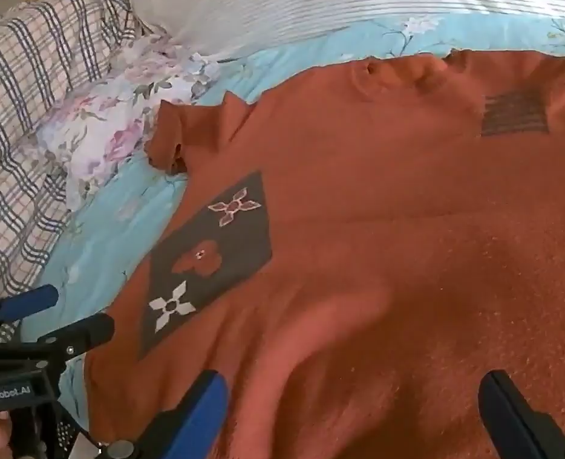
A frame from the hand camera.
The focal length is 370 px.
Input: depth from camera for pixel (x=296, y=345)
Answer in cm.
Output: around 24.0 cm
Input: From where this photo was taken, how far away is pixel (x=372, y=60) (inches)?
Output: around 19.3 in
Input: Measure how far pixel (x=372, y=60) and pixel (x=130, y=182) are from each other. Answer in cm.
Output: around 44.2 cm
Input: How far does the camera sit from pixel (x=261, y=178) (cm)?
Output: around 42.1 cm
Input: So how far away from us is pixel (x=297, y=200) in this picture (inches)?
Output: around 14.4 in
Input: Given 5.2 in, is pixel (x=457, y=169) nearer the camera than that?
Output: no
